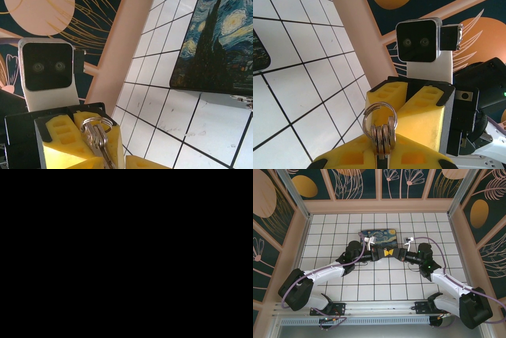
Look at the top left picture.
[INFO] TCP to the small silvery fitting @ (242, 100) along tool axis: 10.1 centimeters.
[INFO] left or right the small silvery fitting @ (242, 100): Right.
